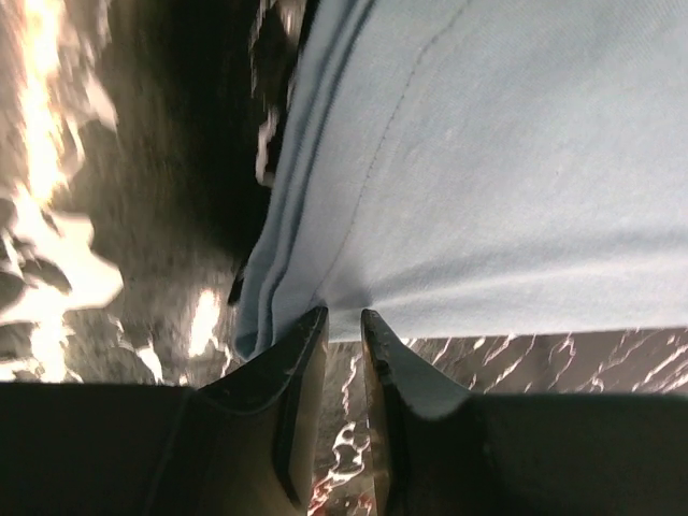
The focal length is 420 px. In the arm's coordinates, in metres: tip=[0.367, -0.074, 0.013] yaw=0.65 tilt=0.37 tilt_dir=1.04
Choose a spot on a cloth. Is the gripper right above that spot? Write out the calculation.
Cloth: at (484, 169)
Going straight down, the gripper lands at: (335, 305)
Error right in the picture ≈ 0.050 m
Error up in the picture ≈ 0.046 m
Picture right, in the arm's axes = (cos(yaw), sin(yaw)) = (cos(0.65), sin(0.65)) = (0.796, 0.605)
Picture up, in the arm's axes = (-sin(yaw), cos(yaw)) = (-0.605, 0.796)
Move = error right * picture right + error up * picture up = 0.050 * (0.796, 0.605) + 0.046 * (-0.605, 0.796) = (0.012, 0.067) m
Goal = tip + move = (0.367, -0.074) + (0.012, 0.067) = (0.379, -0.007) m
Distance to move = sqrt(0.012^2 + 0.067^2) = 0.068 m
Lined up (within 0.02 m)? 0.068 >= 0.02, so no
